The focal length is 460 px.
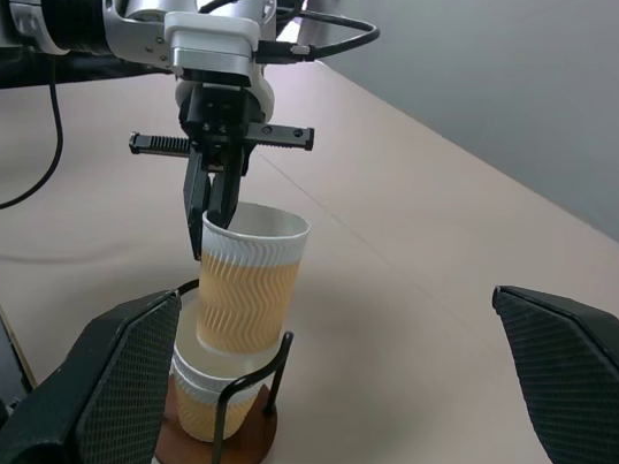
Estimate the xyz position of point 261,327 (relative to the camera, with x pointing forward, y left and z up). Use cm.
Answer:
(28.3, 3.0, -6.0)

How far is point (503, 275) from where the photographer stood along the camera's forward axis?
0.597m

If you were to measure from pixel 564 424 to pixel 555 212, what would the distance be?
2.685ft

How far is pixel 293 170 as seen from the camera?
0.687 metres

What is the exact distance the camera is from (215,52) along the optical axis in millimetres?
255

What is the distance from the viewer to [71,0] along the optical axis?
0.976 feet

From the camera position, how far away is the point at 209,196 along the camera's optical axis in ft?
0.949

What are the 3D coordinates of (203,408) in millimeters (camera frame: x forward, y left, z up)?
(302, 73, -120)

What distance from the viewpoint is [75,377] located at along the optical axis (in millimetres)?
64

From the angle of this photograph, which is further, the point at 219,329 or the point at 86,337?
the point at 219,329

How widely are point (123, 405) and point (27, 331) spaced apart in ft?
1.302

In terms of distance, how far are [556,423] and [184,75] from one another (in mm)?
250

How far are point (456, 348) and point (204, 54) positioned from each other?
383 mm

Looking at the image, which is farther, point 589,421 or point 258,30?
point 258,30

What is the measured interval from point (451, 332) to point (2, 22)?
0.486 m

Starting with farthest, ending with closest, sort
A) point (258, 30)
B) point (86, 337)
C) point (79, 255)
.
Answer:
point (79, 255)
point (258, 30)
point (86, 337)

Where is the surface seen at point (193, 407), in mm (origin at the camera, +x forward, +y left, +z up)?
(307, 80, -122)

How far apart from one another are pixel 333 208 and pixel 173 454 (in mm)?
388

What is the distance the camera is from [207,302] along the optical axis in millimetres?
278

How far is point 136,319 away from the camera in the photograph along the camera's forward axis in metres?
0.079

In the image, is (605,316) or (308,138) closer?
(605,316)

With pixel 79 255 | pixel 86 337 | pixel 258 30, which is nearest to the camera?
pixel 86 337

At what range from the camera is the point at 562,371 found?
0.081 m
